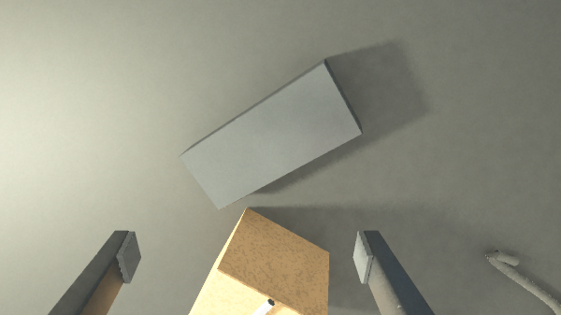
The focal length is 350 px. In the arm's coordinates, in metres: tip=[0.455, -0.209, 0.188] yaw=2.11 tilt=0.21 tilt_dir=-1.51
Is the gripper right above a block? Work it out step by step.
Block: at (274, 136)
Going straight down, the gripper lands at: (280, 159)
Gap right in the image ≈ -0.004 m
Gap up in the image ≈ 0.016 m
Image right, in the arm's axes = (cos(yaw), sin(yaw)) = (cos(2.11), sin(2.11)) = (-0.513, 0.858)
Image up, in the arm's axes = (-sin(yaw), cos(yaw)) = (-0.858, -0.513)
Move = gap right · image right + gap up · image up = -0.004 · (-0.513, 0.858) + 0.016 · (-0.858, -0.513) = (-0.012, -0.012) m
Target = tip + move = (0.455, -0.209) + (-0.012, -0.012) = (0.443, -0.221) m
Length of the move = √((-0.012)² + (-0.012)²) = 0.017 m
Lined up (within 0.02 m)? 0.017 < 0.02, so yes
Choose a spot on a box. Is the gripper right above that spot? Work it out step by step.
Box: at (256, 279)
Going straight down, the gripper lands at: (280, 159)
Gap right in the image ≈ -0.008 m
Gap up in the image ≈ -0.065 m
Image right, in the arm's axes = (cos(yaw), sin(yaw)) = (cos(2.11), sin(2.11)) = (-0.513, 0.858)
Image up, in the arm's axes = (-sin(yaw), cos(yaw)) = (-0.858, -0.513)
Move = gap right · image right + gap up · image up = -0.008 · (-0.513, 0.858) + (-0.065) · (-0.858, -0.513) = (0.060, 0.026) m
Target = tip + move = (0.455, -0.209) + (0.060, 0.026) = (0.515, -0.183) m
Length of the move = √(0.060² + 0.026²) = 0.065 m
Lined up (within 0.02 m)? 0.065 ≥ 0.02, so no
